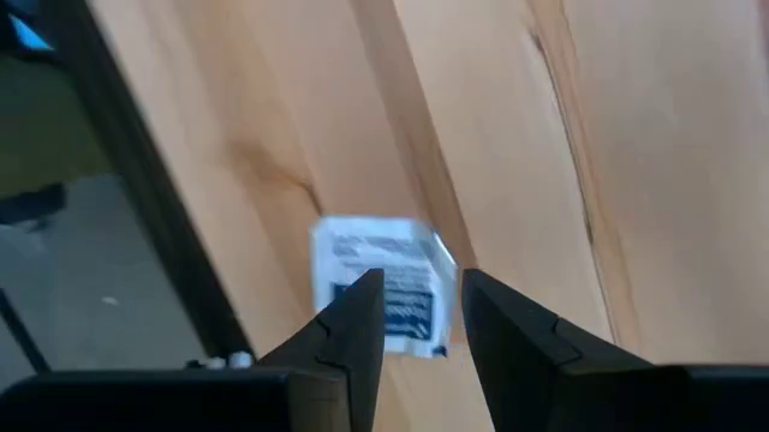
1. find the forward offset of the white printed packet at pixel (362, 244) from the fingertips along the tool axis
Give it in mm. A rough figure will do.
35
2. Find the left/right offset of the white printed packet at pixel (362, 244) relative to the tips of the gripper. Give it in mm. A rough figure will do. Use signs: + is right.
-21
